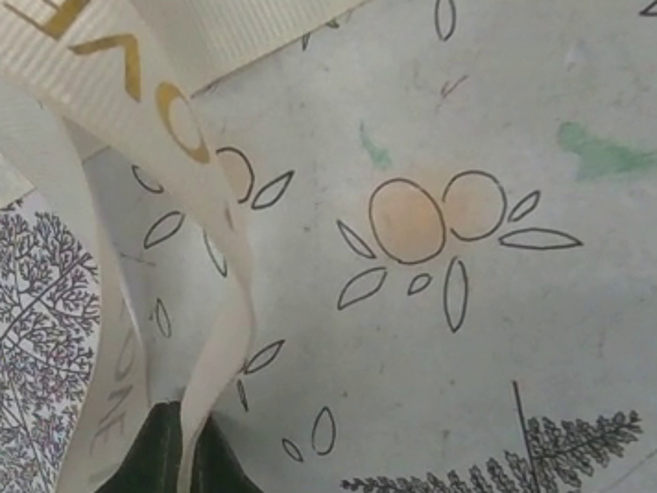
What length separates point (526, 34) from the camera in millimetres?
104

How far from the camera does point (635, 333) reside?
11.0 cm

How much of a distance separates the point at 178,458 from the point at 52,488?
0.080 metres

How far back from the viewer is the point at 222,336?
133mm

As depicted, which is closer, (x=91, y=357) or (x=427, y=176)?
(x=427, y=176)

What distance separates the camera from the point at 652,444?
0.113 metres

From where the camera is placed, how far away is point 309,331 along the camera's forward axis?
131mm

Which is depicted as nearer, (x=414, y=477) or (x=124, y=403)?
(x=414, y=477)

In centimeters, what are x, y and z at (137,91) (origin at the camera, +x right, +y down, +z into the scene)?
(-2.6, -2.1, 10.6)

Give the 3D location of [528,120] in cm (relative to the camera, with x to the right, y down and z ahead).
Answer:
(2.5, -1.6, 10.7)

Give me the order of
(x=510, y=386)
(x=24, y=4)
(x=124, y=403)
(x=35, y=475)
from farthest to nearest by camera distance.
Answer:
(x=35, y=475) > (x=124, y=403) > (x=510, y=386) > (x=24, y=4)

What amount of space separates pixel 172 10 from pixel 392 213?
1.79 inches

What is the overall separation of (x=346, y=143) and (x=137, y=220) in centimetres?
4.2

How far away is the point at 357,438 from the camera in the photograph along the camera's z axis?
0.133 metres

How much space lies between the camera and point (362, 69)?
0.374ft

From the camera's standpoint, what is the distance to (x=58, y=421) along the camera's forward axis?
165mm

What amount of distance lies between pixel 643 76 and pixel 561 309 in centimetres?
3.1

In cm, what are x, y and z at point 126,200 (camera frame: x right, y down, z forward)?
(-3.6, -0.8, 13.8)

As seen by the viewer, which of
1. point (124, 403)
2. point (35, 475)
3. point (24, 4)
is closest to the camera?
point (24, 4)

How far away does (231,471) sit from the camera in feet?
0.344

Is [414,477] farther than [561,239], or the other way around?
[414,477]

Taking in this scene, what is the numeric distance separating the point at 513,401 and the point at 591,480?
1.6cm

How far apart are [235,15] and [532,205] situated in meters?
0.050
